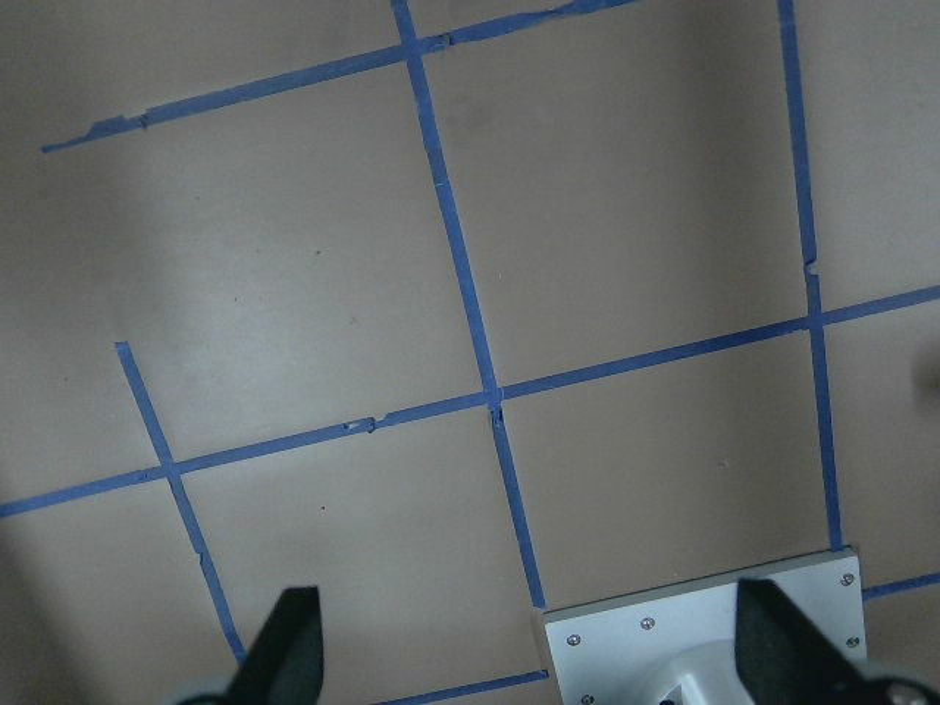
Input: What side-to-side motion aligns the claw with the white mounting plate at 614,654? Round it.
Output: Right by 10 cm
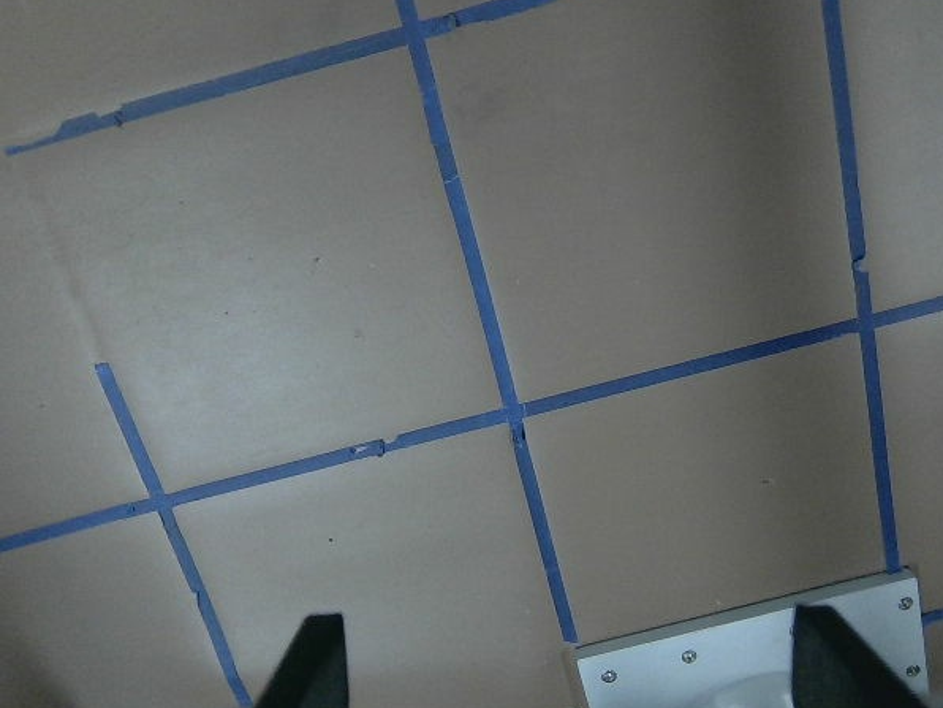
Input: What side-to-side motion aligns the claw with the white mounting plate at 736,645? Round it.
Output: Right by 15 cm
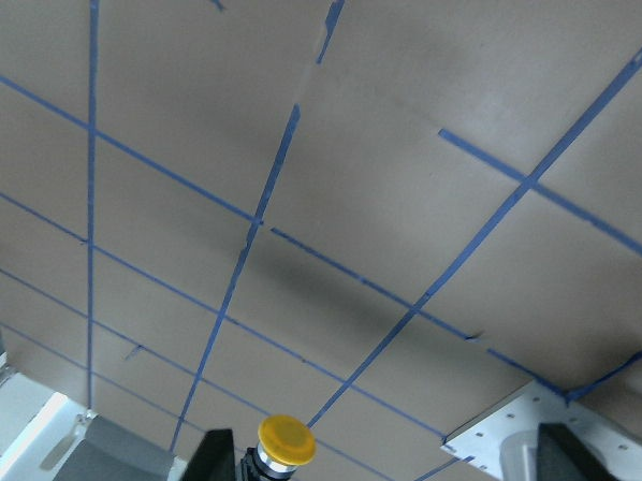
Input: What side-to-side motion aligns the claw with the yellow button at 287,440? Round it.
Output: Left by 7 cm
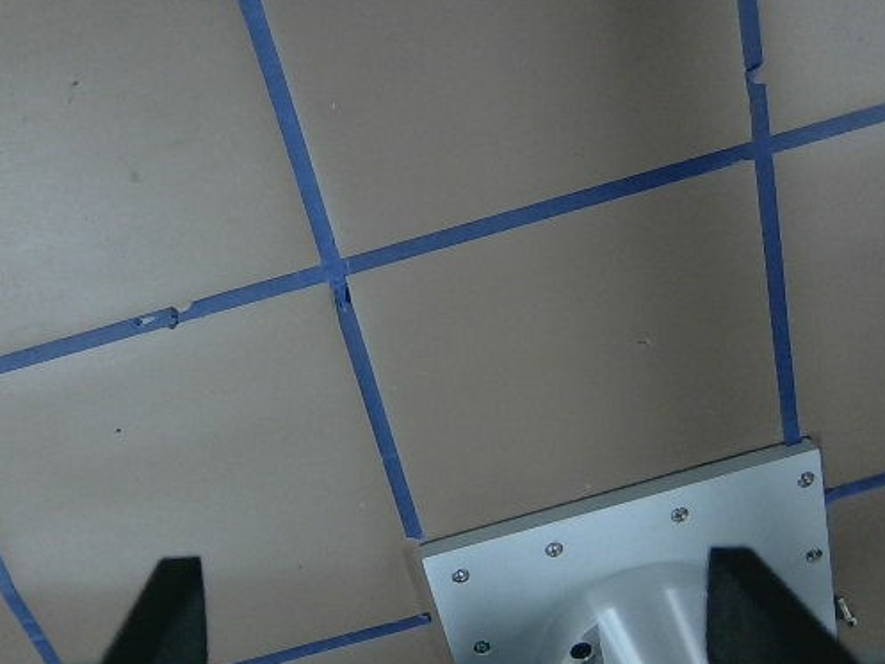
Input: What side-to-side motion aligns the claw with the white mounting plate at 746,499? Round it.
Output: Right by 21 cm
